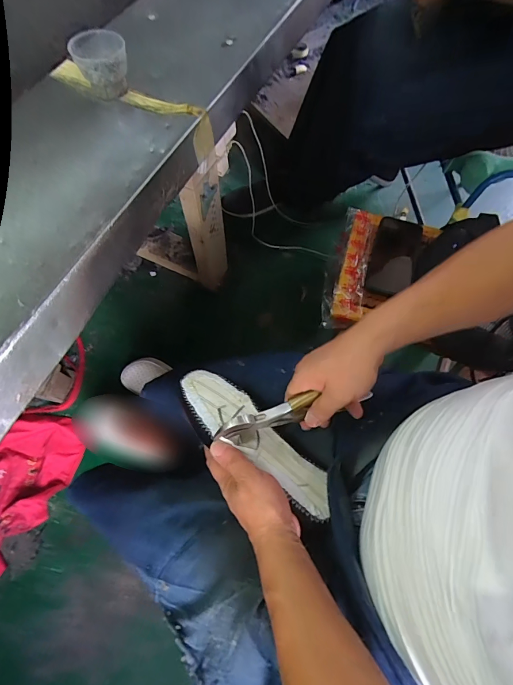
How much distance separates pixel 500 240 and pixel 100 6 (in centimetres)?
82.9

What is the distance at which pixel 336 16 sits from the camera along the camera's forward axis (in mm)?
1593

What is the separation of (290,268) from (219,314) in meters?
0.26

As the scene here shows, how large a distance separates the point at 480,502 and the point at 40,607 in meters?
0.98

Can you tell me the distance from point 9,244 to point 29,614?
86.0 centimetres

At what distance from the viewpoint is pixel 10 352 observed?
12.71 inches

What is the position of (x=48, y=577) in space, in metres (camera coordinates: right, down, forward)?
(-0.482, 0.544, 0.815)

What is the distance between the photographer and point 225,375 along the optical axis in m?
0.48

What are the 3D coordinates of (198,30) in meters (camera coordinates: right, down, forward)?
(-0.086, -0.457, 0.515)

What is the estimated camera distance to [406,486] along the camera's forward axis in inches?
11.27

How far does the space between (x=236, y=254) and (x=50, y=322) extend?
2.586 ft

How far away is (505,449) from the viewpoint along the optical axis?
0.788 ft

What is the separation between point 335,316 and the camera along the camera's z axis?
1.996ft

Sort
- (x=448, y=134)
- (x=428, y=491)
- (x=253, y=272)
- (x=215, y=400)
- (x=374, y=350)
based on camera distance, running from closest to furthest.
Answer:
1. (x=428, y=491)
2. (x=374, y=350)
3. (x=215, y=400)
4. (x=448, y=134)
5. (x=253, y=272)

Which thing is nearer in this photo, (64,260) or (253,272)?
(64,260)

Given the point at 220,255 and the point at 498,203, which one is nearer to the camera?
the point at 220,255

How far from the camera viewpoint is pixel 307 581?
1.055 ft

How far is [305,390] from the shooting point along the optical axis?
1.266ft

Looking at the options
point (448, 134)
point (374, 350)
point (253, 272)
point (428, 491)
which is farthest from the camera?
point (253, 272)

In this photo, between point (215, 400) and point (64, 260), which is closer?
point (64, 260)

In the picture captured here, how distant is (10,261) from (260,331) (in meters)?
0.79

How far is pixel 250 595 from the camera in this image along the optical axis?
36.9cm

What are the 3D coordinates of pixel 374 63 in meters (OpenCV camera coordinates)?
(0.259, -0.612, 0.770)
